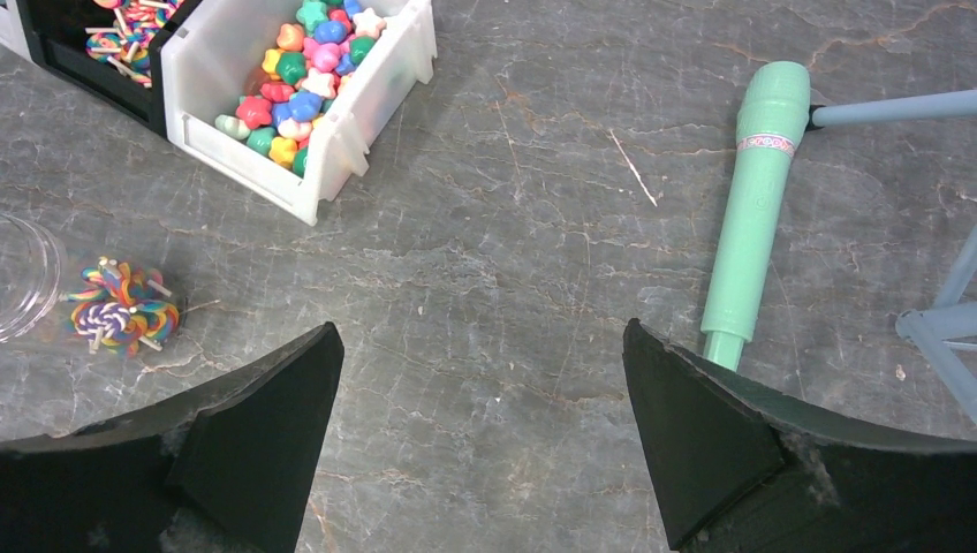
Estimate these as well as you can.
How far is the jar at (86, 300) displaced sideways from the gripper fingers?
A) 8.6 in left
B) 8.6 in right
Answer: A
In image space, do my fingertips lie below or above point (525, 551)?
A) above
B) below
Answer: A
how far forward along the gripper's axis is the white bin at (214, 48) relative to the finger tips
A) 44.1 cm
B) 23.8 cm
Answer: B
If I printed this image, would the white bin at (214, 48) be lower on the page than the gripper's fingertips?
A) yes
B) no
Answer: B
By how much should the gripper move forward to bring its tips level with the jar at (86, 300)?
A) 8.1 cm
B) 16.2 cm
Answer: A
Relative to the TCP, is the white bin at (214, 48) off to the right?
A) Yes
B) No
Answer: B
